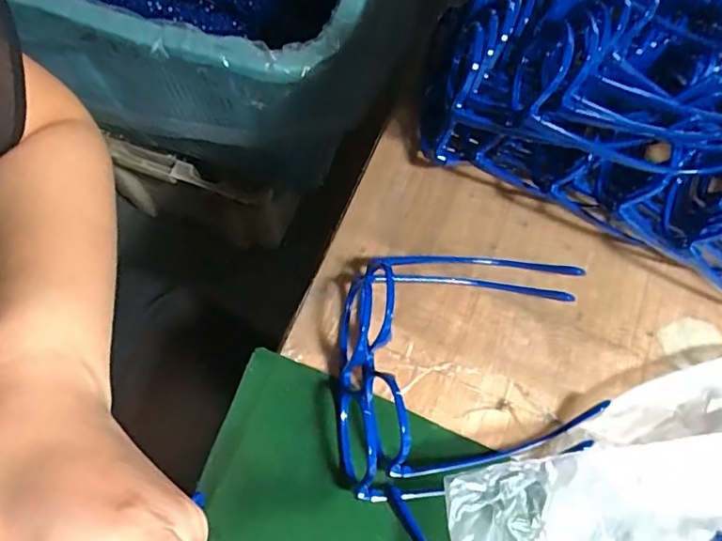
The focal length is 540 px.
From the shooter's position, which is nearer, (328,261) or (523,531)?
(523,531)

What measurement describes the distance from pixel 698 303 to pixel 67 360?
0.358m

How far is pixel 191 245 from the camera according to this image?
107.1cm

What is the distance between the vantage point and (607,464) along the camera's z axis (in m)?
0.271

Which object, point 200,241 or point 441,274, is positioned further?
point 200,241

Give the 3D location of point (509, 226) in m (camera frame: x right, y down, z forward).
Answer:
(0.098, -0.029, 0.356)

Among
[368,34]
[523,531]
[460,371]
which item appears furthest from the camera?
[368,34]

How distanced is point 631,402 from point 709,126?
15.9cm

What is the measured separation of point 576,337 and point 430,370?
9.6cm

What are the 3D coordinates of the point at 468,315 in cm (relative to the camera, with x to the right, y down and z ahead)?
(6.7, 2.8, 33.6)

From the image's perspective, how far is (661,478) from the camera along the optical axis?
26.7cm

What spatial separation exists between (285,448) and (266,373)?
0.043 metres

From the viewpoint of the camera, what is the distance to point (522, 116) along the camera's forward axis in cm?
28.9

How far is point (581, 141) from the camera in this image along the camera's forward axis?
297 millimetres

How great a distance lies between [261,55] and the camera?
20.57 inches

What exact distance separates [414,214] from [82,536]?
27.4 centimetres

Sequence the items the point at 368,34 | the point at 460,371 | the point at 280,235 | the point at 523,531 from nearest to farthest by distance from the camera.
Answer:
1. the point at 523,531
2. the point at 460,371
3. the point at 368,34
4. the point at 280,235

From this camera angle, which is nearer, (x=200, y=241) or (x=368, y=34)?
(x=368, y=34)

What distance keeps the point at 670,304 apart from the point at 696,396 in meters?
0.062

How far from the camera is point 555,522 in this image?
0.269 meters

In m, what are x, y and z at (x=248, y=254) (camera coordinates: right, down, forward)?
(-0.219, -0.032, 1.050)

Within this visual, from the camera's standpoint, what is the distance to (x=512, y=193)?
0.365 m

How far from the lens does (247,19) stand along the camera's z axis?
81.0cm
